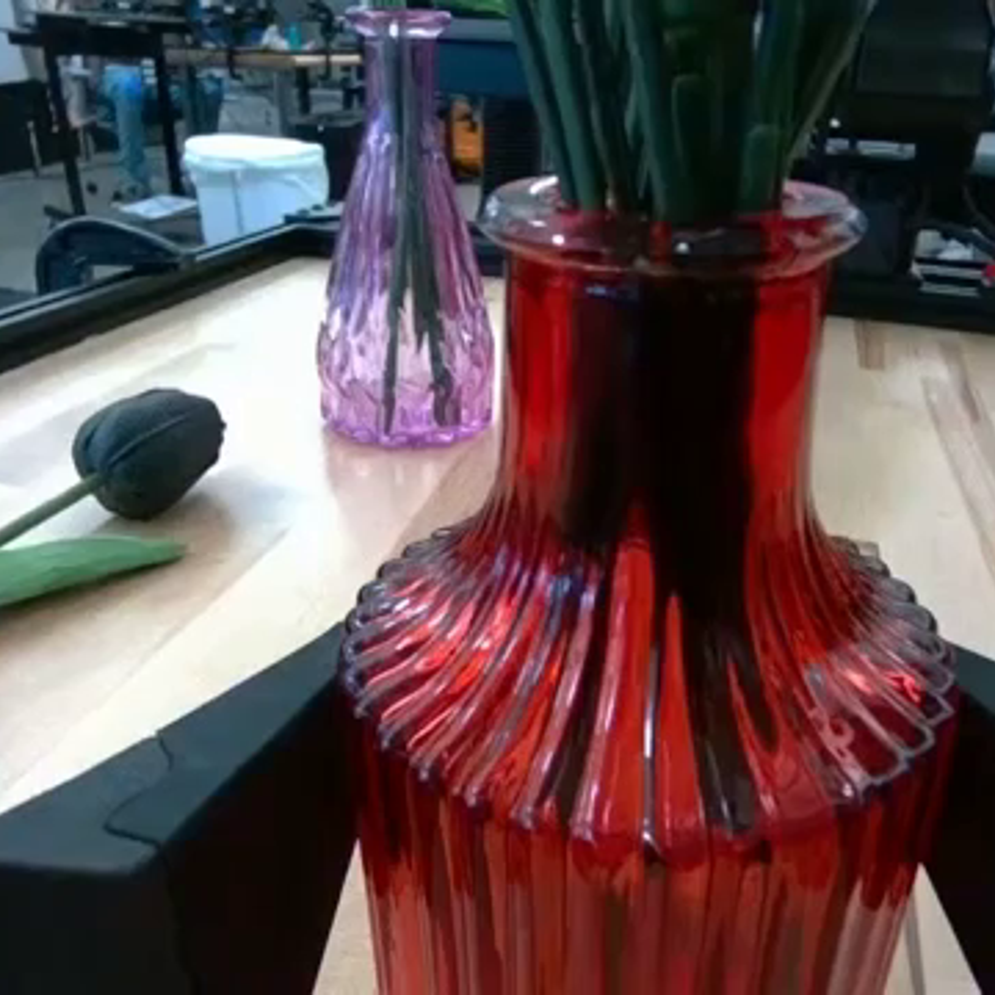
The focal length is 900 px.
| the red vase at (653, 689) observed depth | 6.9 cm. |
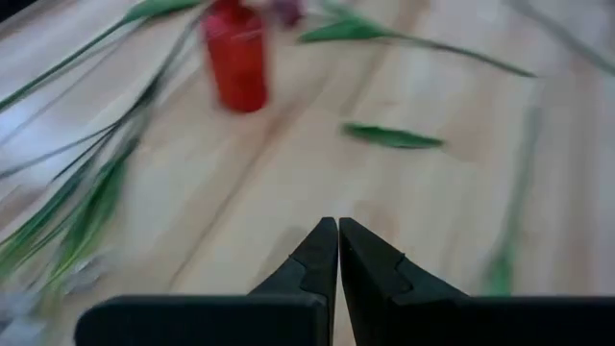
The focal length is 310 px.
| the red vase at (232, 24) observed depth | 24.1 cm. |
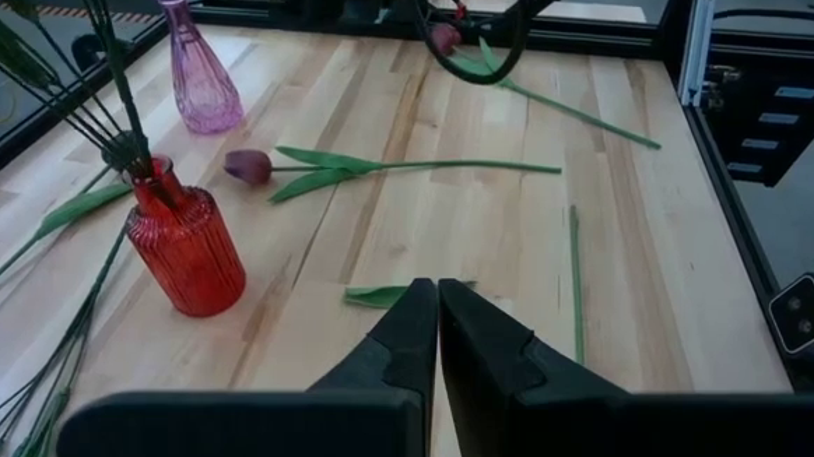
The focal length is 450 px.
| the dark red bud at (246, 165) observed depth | 43.5 cm. |
